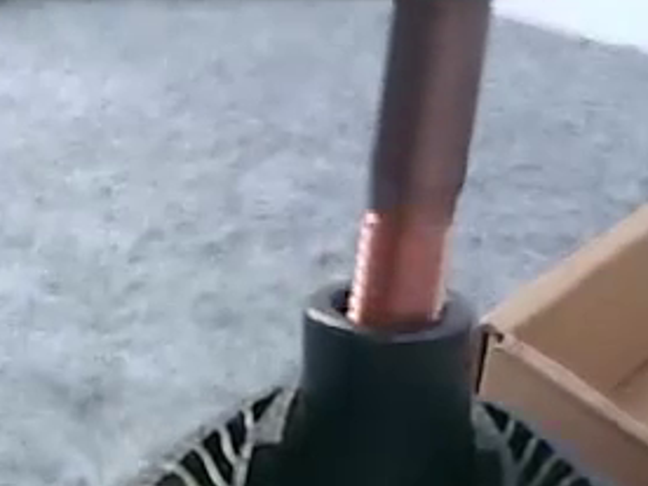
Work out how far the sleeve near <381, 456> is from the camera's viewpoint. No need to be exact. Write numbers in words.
Four inches
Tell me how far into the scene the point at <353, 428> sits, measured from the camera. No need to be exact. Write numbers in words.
Four inches
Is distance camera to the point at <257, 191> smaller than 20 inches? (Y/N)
Y
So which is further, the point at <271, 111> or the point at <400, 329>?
The point at <271, 111>
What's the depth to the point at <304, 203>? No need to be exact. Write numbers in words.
Twelve inches
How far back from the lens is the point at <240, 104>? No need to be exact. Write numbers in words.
Fifteen inches
